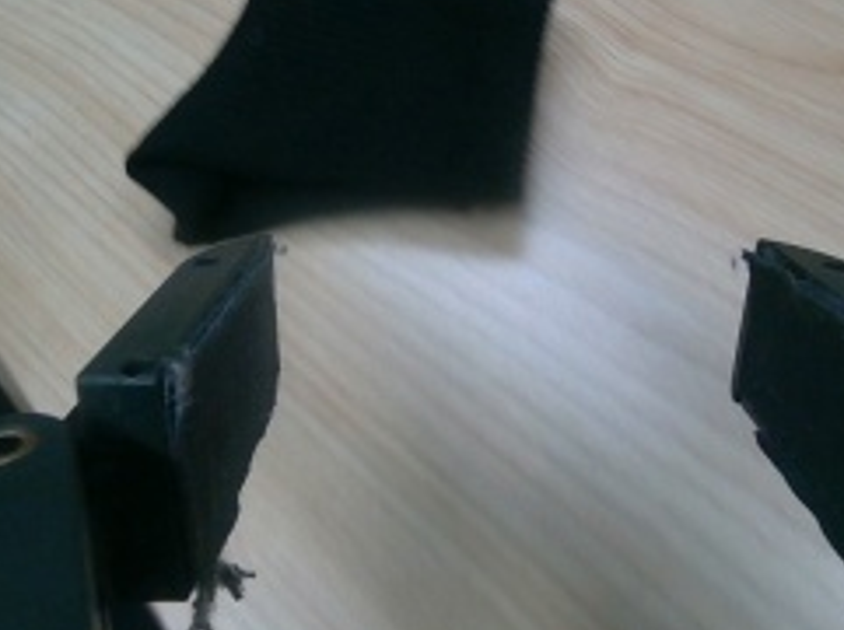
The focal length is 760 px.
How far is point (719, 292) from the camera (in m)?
0.18
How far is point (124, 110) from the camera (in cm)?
22.8
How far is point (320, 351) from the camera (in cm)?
18.4
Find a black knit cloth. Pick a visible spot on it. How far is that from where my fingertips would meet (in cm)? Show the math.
Where the fingertips would meet: at (493, 302), depth ≈ 11.2 cm
Black knit cloth: at (355, 110), depth ≈ 19.7 cm
Ahead = object depth − fingertip depth = 19.7 − 11.2 = 8.5 cm
Right of the fingertips ≈ -2.9 cm
Down from the fingertips ≈ -4.5 cm
Total distance = √(ahead² + right² + down²) = √(8.5² + (-2.9)² + (-4.5)²) = 10.0 cm
